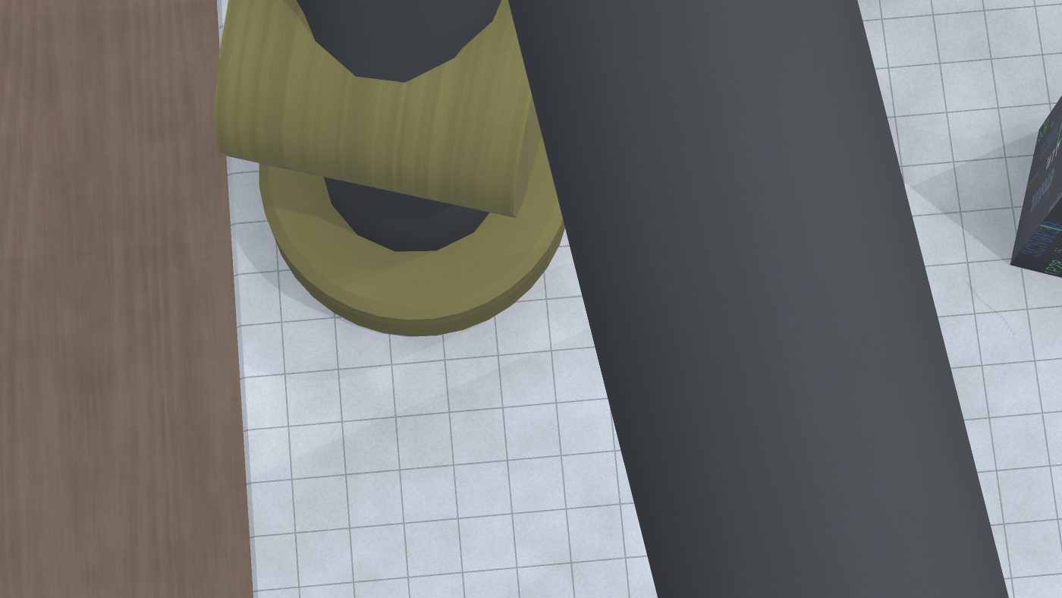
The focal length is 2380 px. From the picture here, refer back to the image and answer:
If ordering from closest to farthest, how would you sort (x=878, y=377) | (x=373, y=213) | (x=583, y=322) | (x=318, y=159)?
(x=878, y=377) → (x=318, y=159) → (x=373, y=213) → (x=583, y=322)

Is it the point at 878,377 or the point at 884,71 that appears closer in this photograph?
the point at 878,377

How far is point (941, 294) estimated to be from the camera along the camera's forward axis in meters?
0.896

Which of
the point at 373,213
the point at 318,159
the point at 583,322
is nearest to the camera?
the point at 318,159

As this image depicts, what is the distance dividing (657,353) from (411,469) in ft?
1.440

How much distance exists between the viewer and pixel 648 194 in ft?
1.460

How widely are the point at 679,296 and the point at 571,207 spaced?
0.109 feet

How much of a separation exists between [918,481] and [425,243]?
0.428 metres

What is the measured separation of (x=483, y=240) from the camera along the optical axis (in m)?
0.865

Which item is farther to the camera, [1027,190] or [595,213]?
[1027,190]

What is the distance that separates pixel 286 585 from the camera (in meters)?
0.869

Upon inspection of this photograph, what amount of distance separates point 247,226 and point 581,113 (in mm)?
464

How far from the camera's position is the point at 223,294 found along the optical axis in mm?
1813

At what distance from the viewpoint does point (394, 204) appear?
0.805m

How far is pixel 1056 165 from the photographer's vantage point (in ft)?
2.760

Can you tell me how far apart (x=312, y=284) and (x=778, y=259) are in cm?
44.5

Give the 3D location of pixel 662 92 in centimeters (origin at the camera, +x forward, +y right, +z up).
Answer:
(44.3, 2.4, 3.8)

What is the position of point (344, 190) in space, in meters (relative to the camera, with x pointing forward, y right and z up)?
(0.814, -0.064, 0.037)

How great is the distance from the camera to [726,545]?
445 mm

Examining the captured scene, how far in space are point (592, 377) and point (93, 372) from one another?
0.977m

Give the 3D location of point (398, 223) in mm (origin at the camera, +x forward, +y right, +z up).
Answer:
(828, -46, 26)

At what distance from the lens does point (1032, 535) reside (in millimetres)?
874
